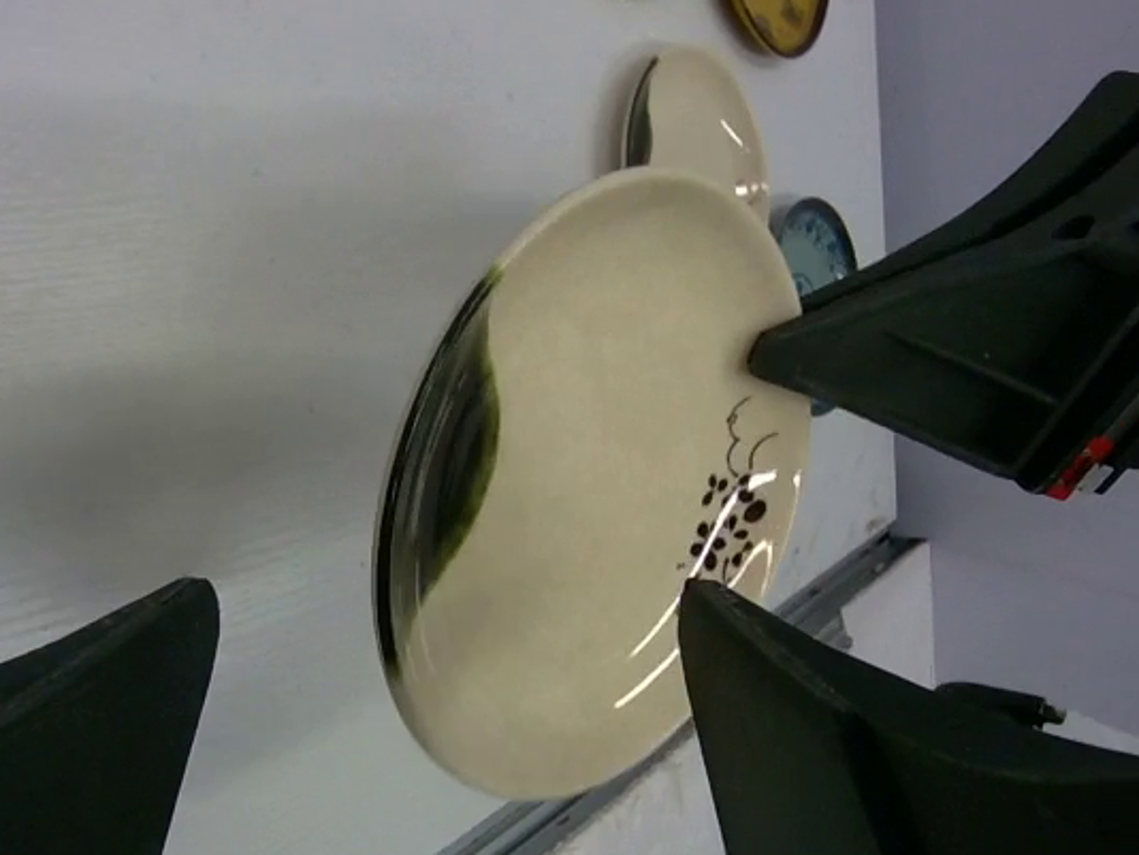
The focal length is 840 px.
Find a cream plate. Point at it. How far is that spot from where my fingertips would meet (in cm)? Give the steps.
Where the fingertips would meet: pixel (444, 598), depth ≈ 14.9 cm
Cream plate: pixel (591, 457), depth ≈ 20.0 cm
Forward = object depth - fingertip depth = 20.0 - 14.9 = 5.1 cm
Right of the fingertips ≈ 3.3 cm
Down from the fingertips ≈ -2.8 cm
Distance = √(forward² + right² + down²) = √(5.1² + 3.3² + (-2.8)²) = 6.7 cm
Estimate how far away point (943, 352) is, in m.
0.220
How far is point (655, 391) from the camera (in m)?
0.209
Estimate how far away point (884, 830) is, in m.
0.074
